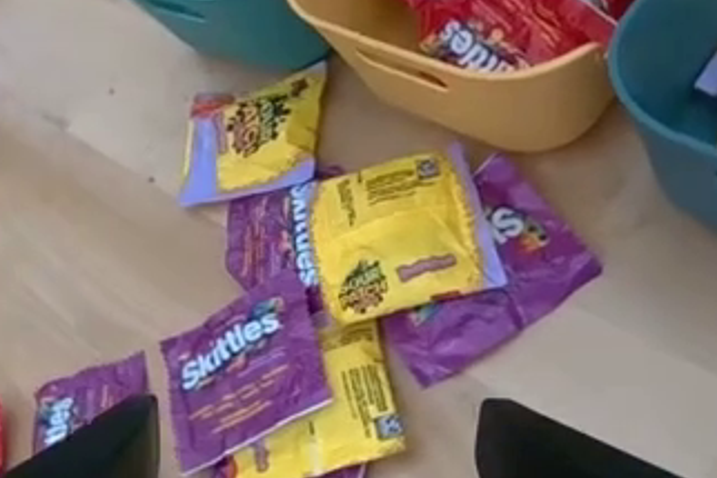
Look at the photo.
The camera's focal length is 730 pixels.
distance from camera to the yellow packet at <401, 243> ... 311 millimetres
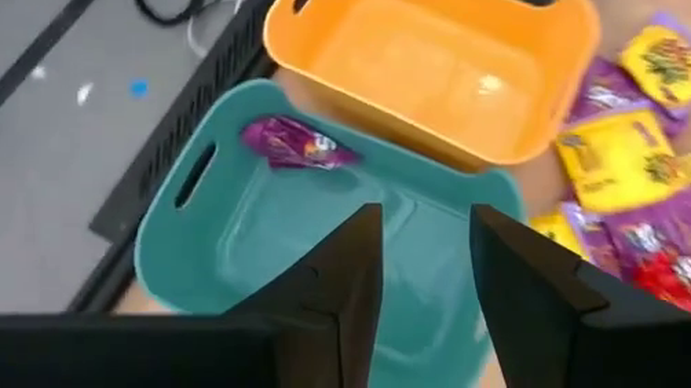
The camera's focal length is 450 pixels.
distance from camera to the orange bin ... 375 millimetres
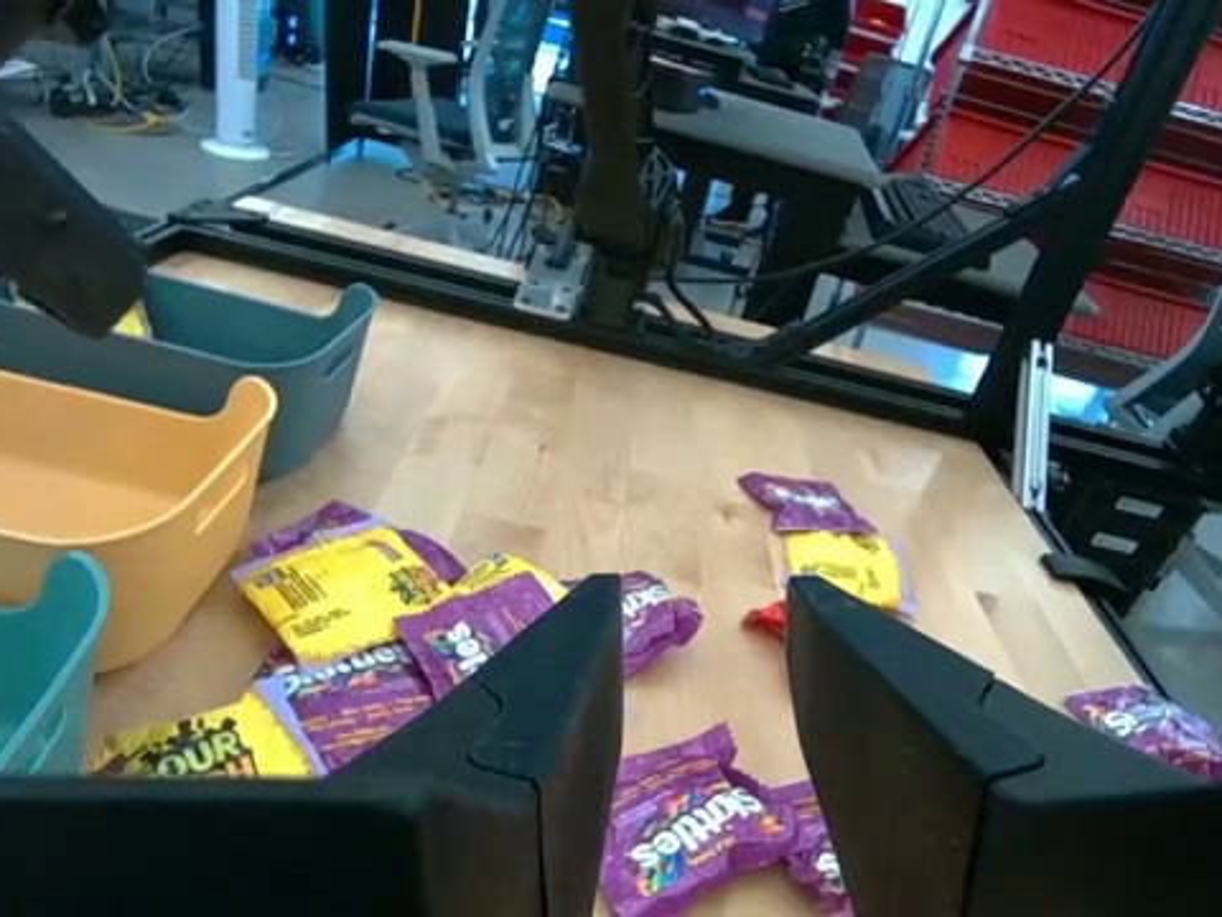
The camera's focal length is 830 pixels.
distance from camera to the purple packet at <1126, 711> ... 457 millimetres
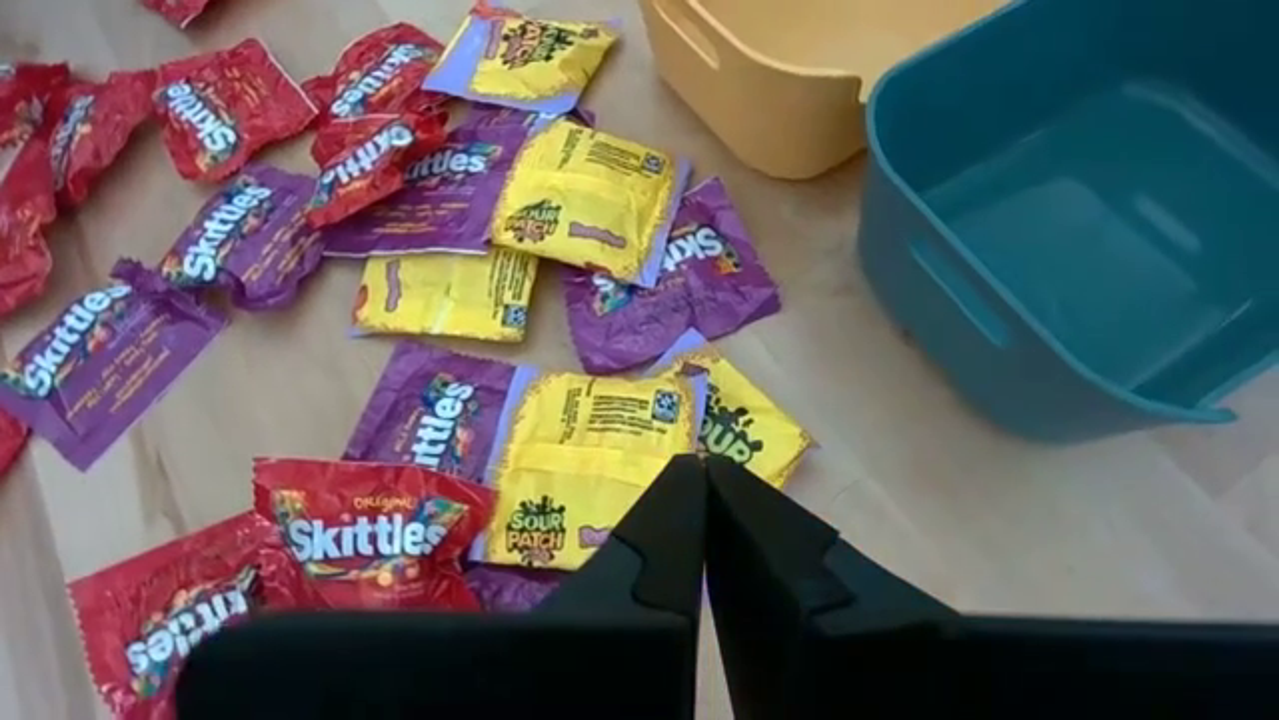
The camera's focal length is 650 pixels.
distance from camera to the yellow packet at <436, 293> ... 279 millimetres
